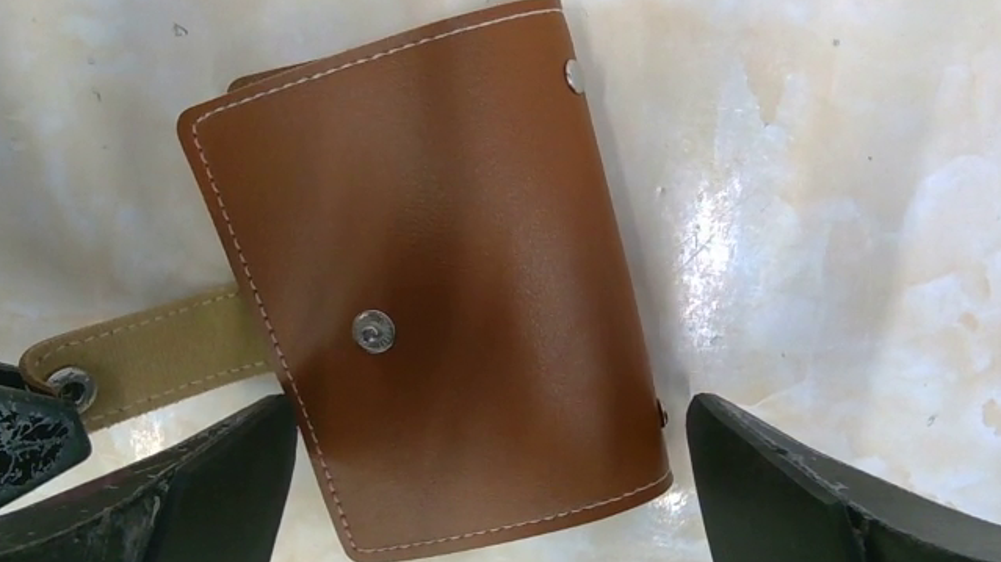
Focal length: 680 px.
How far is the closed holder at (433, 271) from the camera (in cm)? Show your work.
Actual size: about 10.4 cm
Edge pixels: (265, 72), (385, 561)
Size in pixels = sqrt((385 - 265)^2 + (561 - 72)^2) = 504 px
Distance from the camera = focal length * actual size / size in pixels = 680 * 10.4 / 504 = 14.0 cm
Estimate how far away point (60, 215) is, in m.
0.148
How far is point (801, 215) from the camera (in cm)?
14.8
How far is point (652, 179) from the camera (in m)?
0.147
